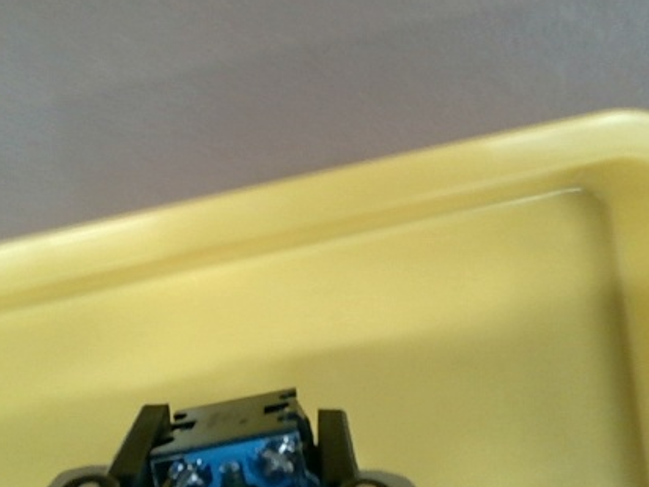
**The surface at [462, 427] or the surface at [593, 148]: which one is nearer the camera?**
surface at [593, 148]

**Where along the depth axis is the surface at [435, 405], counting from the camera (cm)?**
22.0

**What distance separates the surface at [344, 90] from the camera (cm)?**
20.2

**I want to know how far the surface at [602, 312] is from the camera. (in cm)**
22.0

